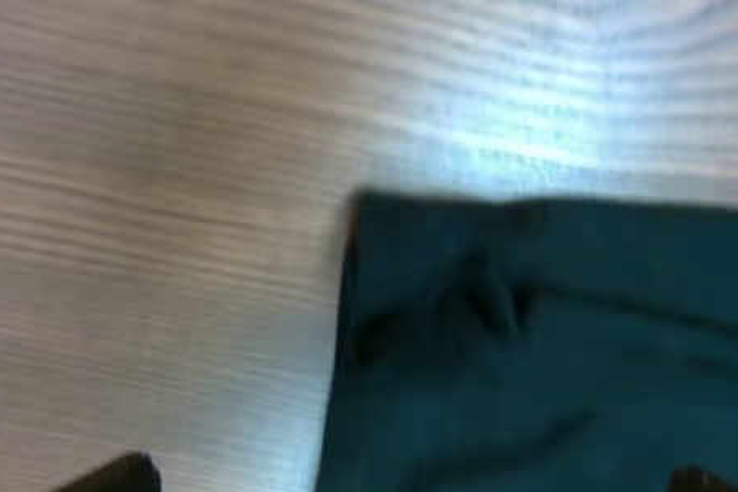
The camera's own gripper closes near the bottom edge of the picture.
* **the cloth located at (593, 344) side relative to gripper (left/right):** Right.
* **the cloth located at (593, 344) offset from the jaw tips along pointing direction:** 5.1 in.
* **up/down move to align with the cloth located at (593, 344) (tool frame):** Down by 2.0 in.
